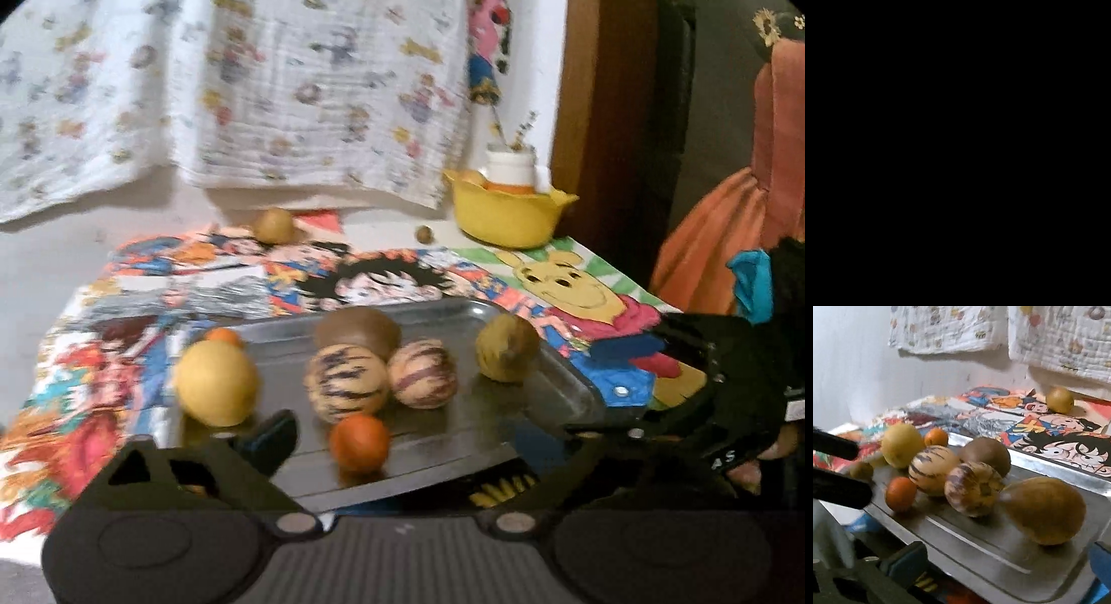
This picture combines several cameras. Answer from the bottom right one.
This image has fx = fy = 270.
Q: The spot at (833, 347) nearer to the lens than the spot at (925, 518)?
(a) No
(b) Yes
A: a
Q: Where along the depth axis is the metal tray at (1095, 491), counting from the camera?
(a) 47.5 cm
(b) 26.6 cm
(c) 14.9 cm
A: b
Q: The spot at (947, 336) vs the spot at (1074, 333): is the first one farther from the camera?
(a) No
(b) Yes
A: b
Q: Find the distance between the spot at (966, 572) and the camera.
(a) 16.9 cm
(b) 8.4 cm
A: a
Q: Depth to the spot at (1053, 506), please.
(a) 28.5 cm
(b) 17.7 cm
(c) 11.0 cm
(d) 6.8 cm
A: b
Q: Give the 3D distance separating the spot at (1074, 333) and the metal tray at (1095, 491).
(a) 37.8 cm
(b) 18.3 cm
(c) 8.9 cm
(d) 4.3 cm
A: a
Q: Find the distance between the spot at (1054, 481) and the camera.
(a) 4.4 cm
(b) 39.2 cm
(c) 9.2 cm
(d) 18.9 cm
A: d
Q: The spot at (966, 572) to the spot at (1053, 506), how far?
(a) 13.6 cm
(b) 7.6 cm
A: b
